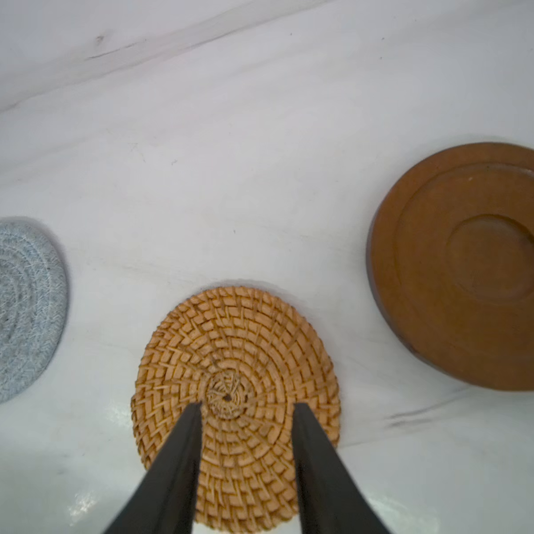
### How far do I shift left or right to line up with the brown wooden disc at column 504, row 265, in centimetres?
12.2 centimetres right.

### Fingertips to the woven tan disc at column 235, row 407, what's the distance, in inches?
2.2 inches.

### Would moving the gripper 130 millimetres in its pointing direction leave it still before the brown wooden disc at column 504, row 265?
No.

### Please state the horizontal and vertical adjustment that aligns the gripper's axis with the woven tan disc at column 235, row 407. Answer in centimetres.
0.6 centimetres left / 4.1 centimetres down.

